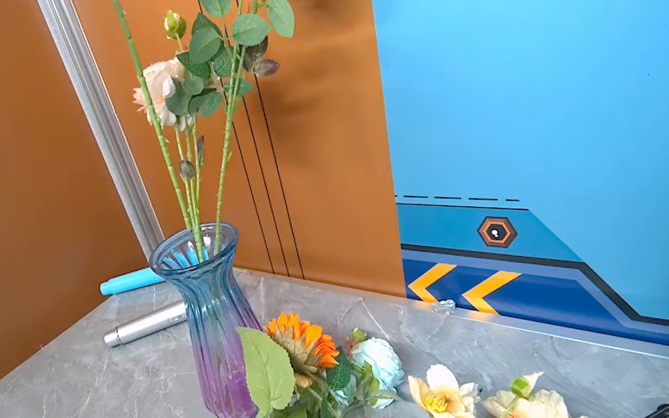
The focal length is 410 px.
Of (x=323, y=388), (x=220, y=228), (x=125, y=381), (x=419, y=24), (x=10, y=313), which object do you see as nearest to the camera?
(x=323, y=388)

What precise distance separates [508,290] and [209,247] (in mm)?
423

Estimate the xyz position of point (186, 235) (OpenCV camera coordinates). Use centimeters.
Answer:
(-18.0, 3.0, 48.2)

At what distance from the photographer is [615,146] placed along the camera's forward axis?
1.582 feet

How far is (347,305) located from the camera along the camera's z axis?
677mm

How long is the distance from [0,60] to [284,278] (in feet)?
2.037

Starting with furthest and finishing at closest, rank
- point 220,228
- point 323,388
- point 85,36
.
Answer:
1. point 85,36
2. point 220,228
3. point 323,388

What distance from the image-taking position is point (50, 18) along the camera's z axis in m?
0.753

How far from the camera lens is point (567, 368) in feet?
1.680

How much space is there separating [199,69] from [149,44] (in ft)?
1.124

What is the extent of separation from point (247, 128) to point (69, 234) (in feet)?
1.459

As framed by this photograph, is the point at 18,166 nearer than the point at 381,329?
No

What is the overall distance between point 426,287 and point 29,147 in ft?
2.473

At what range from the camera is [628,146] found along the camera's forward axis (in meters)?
0.477

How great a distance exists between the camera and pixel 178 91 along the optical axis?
1.550ft

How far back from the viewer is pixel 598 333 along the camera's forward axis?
0.550 metres

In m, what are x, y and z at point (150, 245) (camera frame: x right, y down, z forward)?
(-0.449, 0.083, 0.959)

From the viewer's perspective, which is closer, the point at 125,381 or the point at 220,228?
the point at 220,228

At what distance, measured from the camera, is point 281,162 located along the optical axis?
70.0 cm

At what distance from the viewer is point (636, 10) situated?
428 millimetres

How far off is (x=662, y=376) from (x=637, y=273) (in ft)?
0.356

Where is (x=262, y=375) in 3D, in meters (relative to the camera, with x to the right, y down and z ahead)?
(-0.081, 0.171, 0.439)

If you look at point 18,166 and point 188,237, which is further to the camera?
point 18,166
